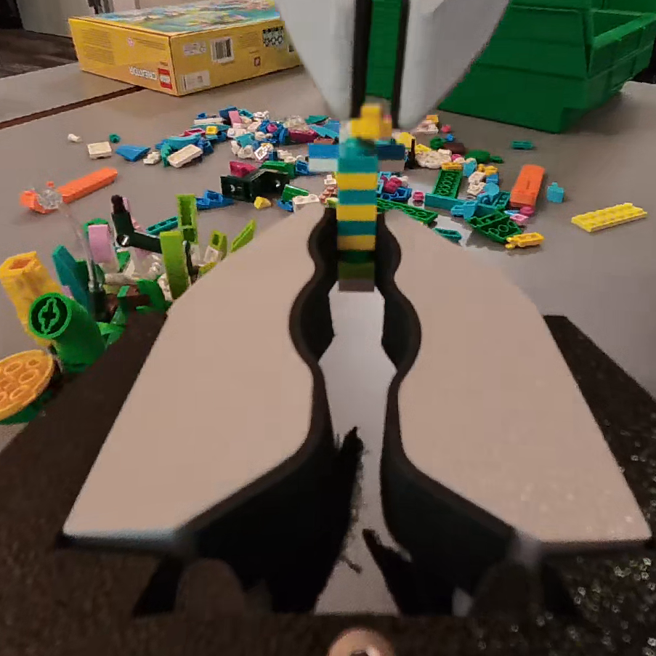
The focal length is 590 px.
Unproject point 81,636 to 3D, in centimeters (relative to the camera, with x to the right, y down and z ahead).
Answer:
(-2.3, 2.8, 6.0)

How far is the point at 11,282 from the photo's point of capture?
203 millimetres

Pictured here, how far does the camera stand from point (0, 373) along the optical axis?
214mm

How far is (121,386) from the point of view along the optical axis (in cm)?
8.4

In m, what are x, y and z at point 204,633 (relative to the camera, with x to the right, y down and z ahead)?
(-0.011, 0.026, 0.056)

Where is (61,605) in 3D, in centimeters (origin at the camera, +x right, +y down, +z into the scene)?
(-2.6, 2.6, 6.2)

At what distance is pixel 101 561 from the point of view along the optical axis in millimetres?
65

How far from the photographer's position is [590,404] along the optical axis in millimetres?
79

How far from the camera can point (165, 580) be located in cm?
6.6

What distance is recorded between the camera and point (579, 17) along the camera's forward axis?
41.7cm

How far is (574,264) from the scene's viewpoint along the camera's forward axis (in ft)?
1.042

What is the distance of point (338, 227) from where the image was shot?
11.8 centimetres
